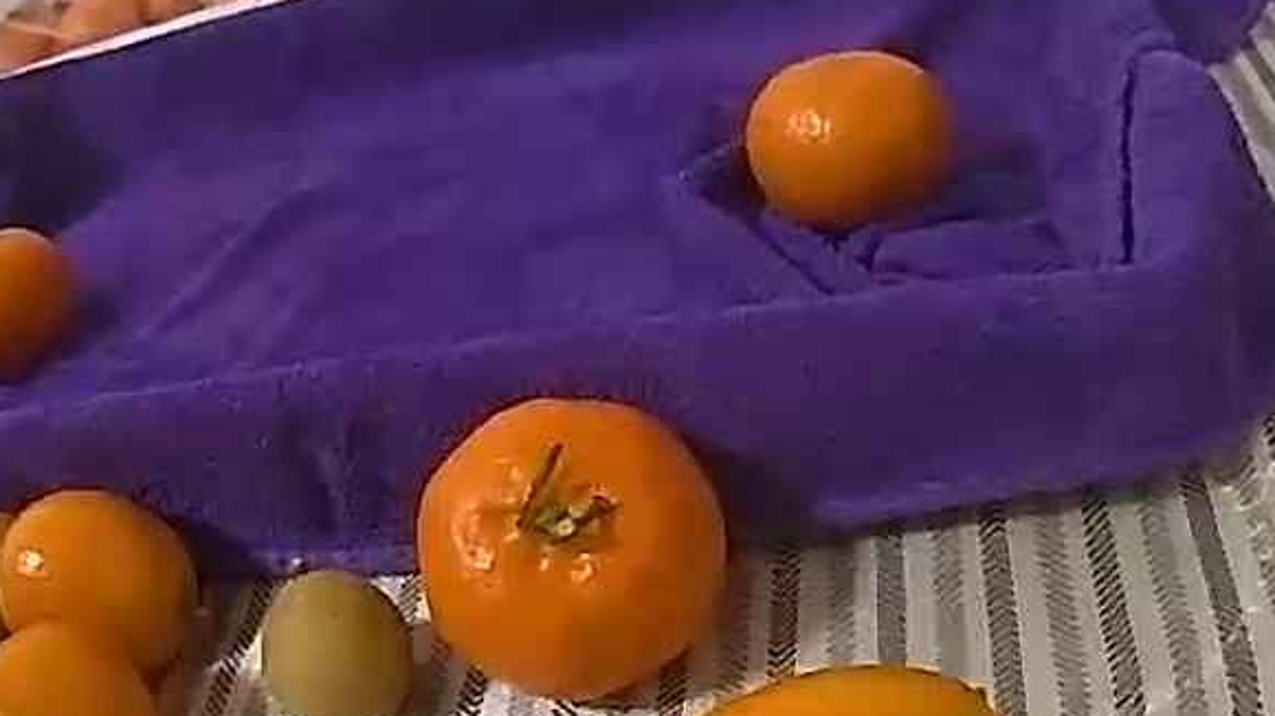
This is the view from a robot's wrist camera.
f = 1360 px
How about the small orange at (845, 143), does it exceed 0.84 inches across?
Yep
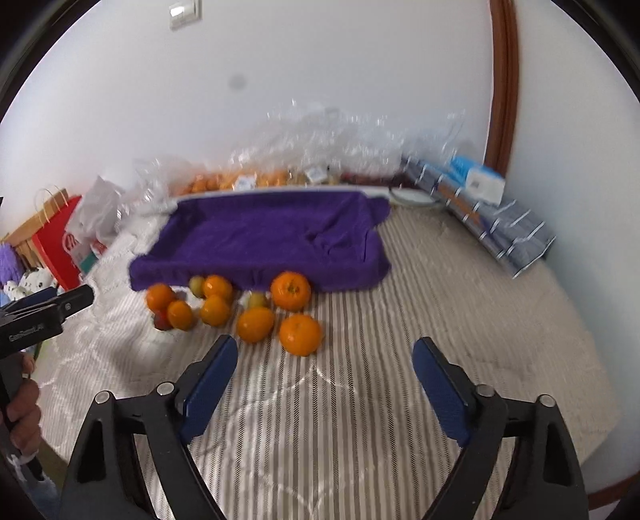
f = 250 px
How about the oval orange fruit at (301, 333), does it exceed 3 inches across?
Nope
